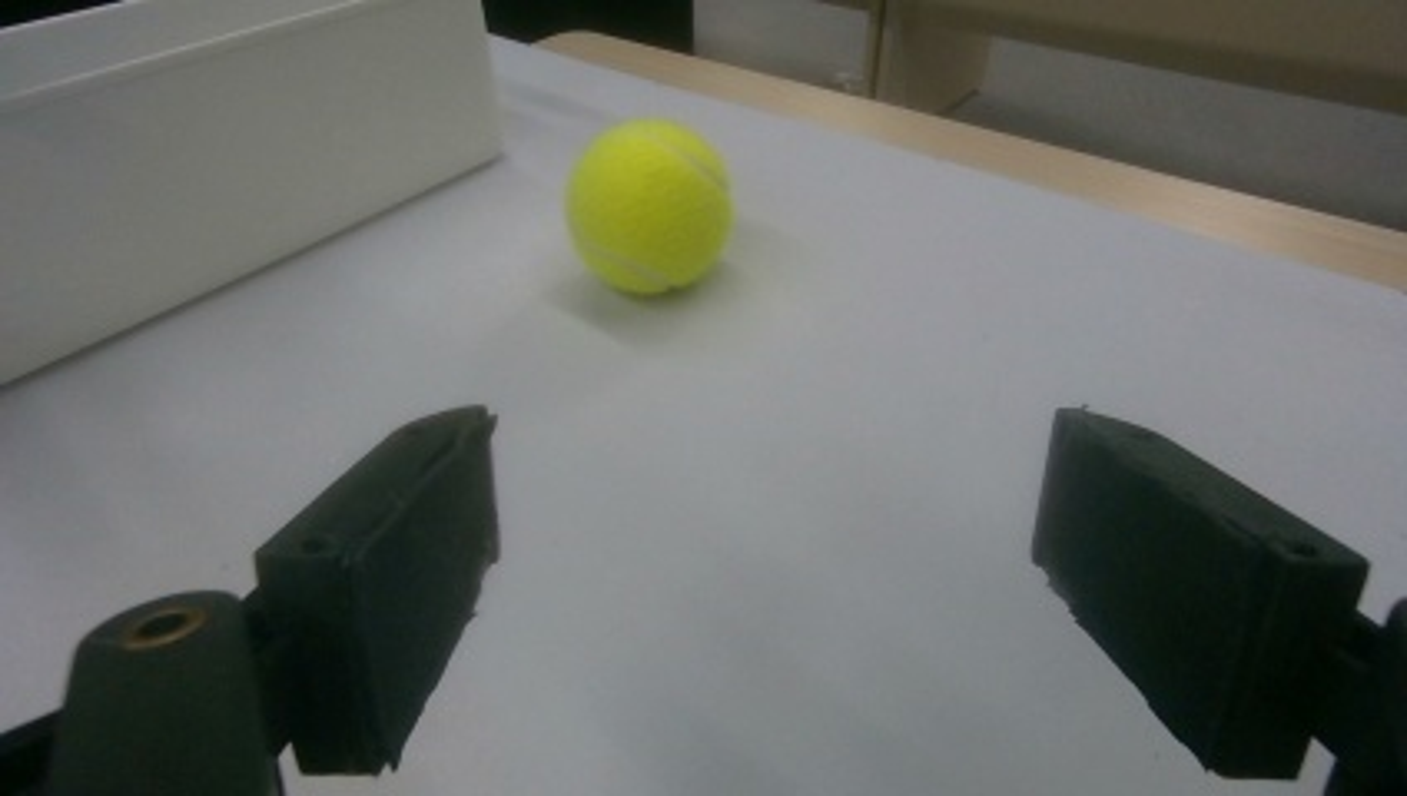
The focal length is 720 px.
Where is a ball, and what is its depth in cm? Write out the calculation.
Position in the image: (648, 203)
Opposite edges: (648, 121), (648, 293)
Size in pixels = 293 - 121 = 172 px
Real size ≈ 6.4 cm
Distance = focal length · real size / size in pixels = 720 · 6.4 / 172 = 26.8 cm
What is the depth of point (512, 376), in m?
0.272
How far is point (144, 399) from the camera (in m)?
0.271
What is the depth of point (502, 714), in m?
0.181
